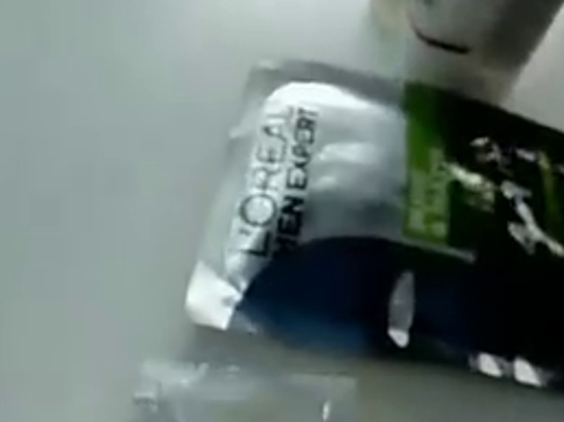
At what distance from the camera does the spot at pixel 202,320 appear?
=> 0.134 m.
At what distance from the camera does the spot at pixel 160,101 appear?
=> 0.176 m.
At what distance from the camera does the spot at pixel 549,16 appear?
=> 0.150 m.
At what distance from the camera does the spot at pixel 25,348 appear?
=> 0.124 m.
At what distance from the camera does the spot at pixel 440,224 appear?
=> 0.157 m.
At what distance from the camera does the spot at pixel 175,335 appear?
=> 0.132 m.
